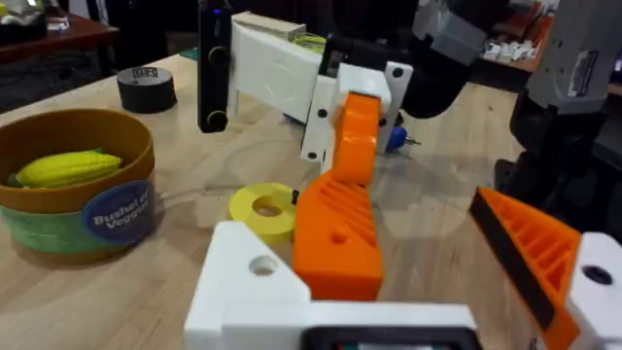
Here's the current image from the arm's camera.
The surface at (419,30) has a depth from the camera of 13 in.
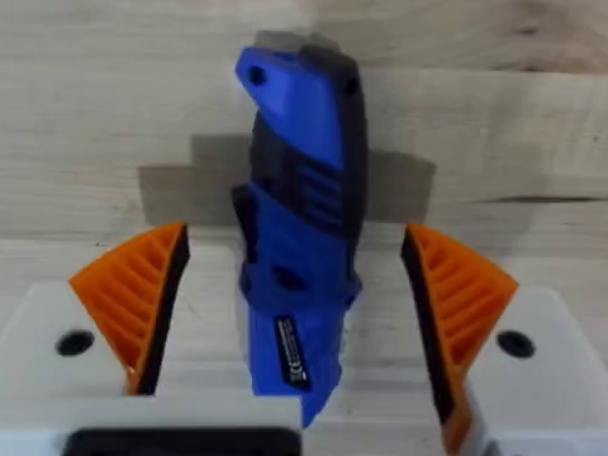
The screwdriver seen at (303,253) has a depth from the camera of 8 in.
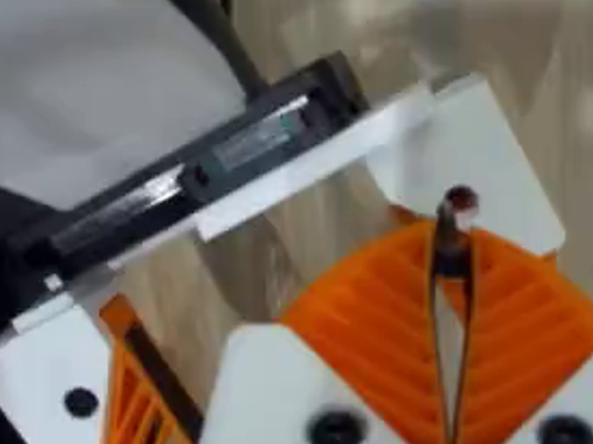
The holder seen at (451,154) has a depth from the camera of 8 in.
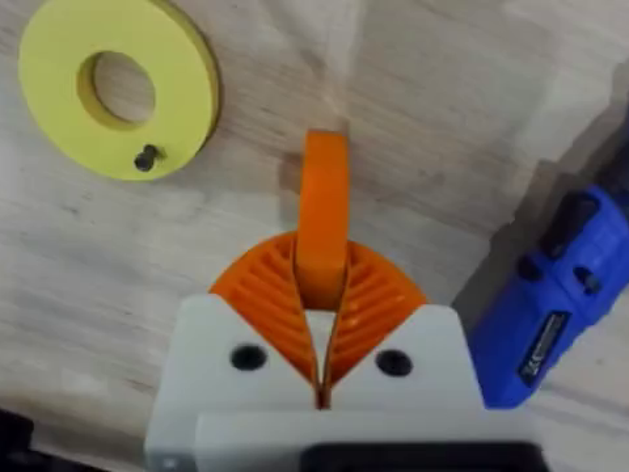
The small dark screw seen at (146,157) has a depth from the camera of 9 in.
